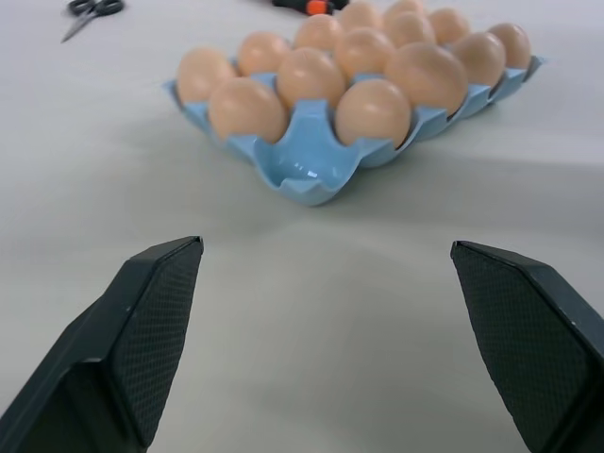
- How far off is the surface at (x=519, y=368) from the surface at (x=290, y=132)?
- 6.2 in
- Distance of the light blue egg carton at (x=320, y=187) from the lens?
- 6.9 in
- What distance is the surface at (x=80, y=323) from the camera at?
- 2.4 in
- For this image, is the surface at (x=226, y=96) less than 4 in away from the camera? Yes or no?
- no
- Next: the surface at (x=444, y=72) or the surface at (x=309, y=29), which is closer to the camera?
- the surface at (x=444, y=72)
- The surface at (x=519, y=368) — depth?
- 2.9 in
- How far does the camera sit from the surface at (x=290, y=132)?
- 7.9 in
